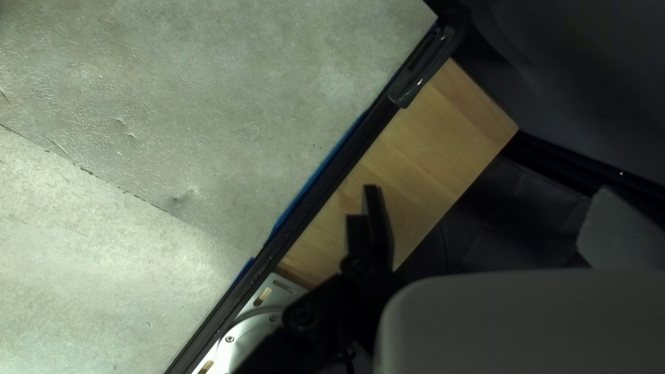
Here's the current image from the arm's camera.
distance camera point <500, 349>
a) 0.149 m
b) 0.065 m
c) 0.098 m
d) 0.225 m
b)
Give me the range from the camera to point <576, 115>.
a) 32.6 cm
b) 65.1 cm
a)
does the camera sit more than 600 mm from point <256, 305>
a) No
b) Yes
a)
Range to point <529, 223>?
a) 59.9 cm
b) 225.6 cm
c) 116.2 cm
c)
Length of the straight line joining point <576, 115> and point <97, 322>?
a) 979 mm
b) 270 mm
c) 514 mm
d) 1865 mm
c)
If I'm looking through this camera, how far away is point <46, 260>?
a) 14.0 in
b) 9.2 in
a)
